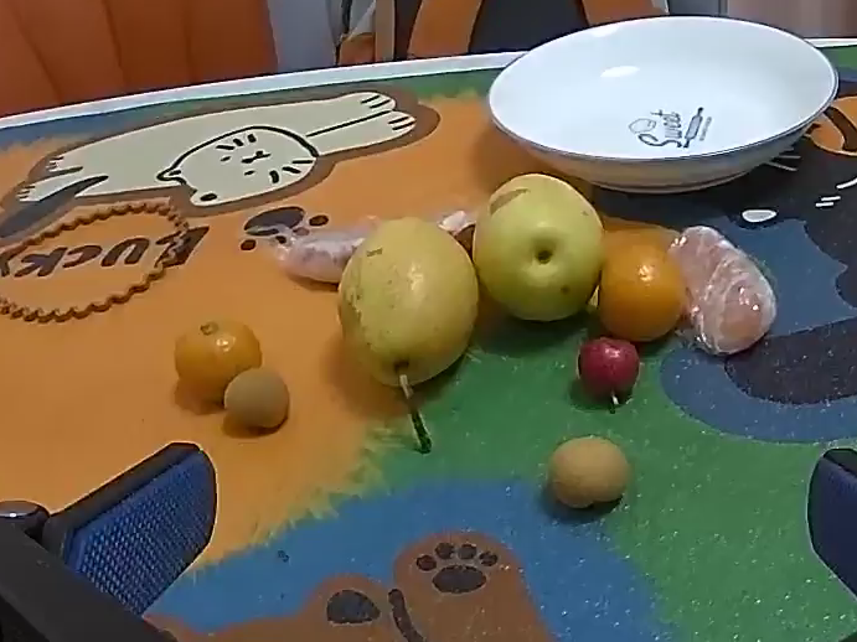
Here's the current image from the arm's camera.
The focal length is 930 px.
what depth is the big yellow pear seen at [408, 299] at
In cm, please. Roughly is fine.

37 cm

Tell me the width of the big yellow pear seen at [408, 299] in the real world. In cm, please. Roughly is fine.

6 cm

